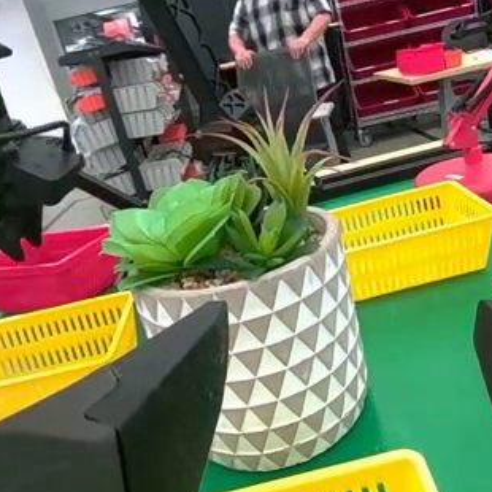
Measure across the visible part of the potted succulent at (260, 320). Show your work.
True span ~ 17.7 cm
Endpoints: (209, 183), (312, 458)
Span in pixels = sqrt((312 - 209)**2 + (458 - 183)**2) = 294 px
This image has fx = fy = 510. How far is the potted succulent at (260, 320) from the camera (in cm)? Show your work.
Distance = focal length * true span / span in pixels = 510 * 17.7 / 294 = 30.7 cm
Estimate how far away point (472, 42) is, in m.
3.144
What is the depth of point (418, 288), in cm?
47.4
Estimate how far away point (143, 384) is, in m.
0.067
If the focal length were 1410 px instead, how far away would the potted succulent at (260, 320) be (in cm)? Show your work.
Distance = focal length * true span / span in pixels = 1410 * 17.7 / 294 = 84.9 cm
